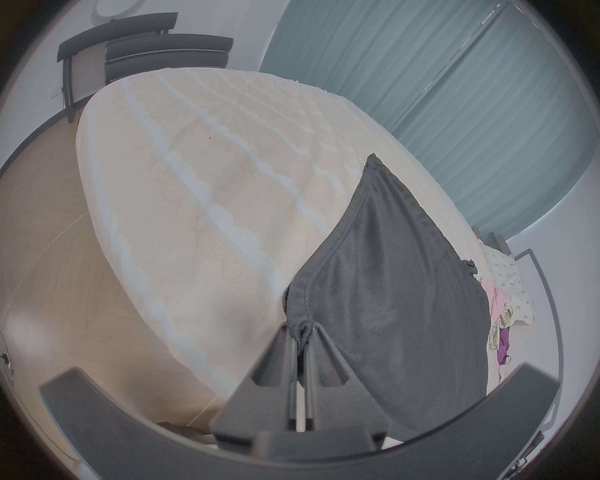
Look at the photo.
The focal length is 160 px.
Measure the straight-line distance from the spot at pixel (202, 306) to the spot at pixel (389, 196). Give it in cm. Number only.
30.7
So how far is the spot at pixel (279, 271) from the spot at pixel (263, 229)? Give it in cm. Number only.
3.6
Under 30cm from the camera, the spot at pixel (249, 117)? Write 1 for yes and 0 for no.
1
What distance is the spot at pixel (411, 170) from the camera at? Give it in cm. Number only.
55.1
Which of the spot at pixel (202, 306) and the spot at pixel (279, 271) is the camera farther from?
spot at pixel (279, 271)
How far off is the spot at pixel (389, 196) from whoever took this picture? Give it in cm. Number only.
26.3
